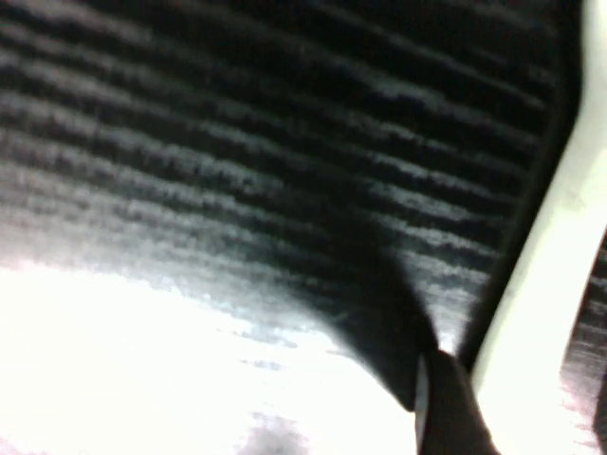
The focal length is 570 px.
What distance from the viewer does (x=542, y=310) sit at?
0.388 feet

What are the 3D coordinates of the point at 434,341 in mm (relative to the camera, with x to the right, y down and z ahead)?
(28, 21, 121)

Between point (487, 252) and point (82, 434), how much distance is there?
8.7 centimetres

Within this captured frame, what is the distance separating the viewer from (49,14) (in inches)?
3.20

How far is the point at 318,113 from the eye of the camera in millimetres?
96

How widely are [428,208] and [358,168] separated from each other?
17 millimetres

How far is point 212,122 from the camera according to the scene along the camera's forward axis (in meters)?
0.093

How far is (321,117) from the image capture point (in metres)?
0.096

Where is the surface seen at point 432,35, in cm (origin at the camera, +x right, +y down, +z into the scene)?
(2.1, -3.3, 9.4)

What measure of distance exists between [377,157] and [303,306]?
3.2 cm

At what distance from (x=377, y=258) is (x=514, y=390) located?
0.144ft

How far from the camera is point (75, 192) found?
0.305 ft

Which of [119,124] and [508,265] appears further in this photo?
[508,265]

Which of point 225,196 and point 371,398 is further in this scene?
point 371,398

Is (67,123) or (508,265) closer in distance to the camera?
(67,123)

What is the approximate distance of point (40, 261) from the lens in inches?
3.81

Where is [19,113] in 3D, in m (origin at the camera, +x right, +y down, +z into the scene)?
(-0.042, -0.019, 0.086)

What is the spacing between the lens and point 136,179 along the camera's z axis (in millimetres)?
94

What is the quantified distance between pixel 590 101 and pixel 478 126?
21 mm

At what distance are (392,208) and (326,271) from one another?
0.017m

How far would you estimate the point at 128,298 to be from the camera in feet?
0.338
